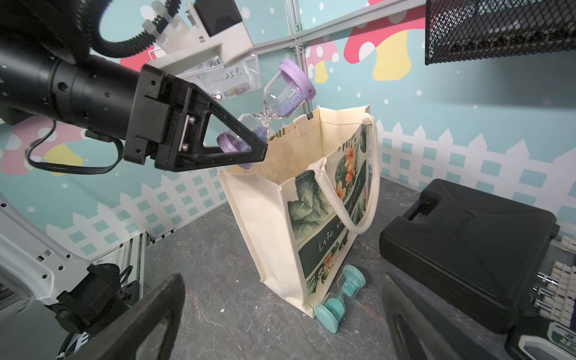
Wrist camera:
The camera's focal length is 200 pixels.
What depth would a depth sensor at the camera report for the point at (275, 105) in cm?

19.9 centimeters.

Quick one: depth of the point at (71, 336) in cm?

42.3 centimeters.

Between the point at (321, 98) and the point at (403, 343), which is further from where the shot was taken?

The point at (321, 98).

How far off is the point at (53, 80) from whoever took this picture in cm?

13.9 centimeters.

Determine whether the point at (348, 274) is positioned at a distance of less than 18 centimeters from the camera.

Nope.

